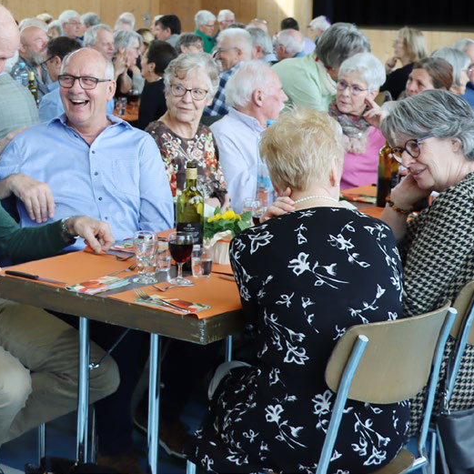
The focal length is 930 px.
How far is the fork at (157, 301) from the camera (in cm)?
238.5
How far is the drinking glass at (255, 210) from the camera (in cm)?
321.1
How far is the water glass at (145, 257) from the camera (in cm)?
261.7
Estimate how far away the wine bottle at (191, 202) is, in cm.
295.5
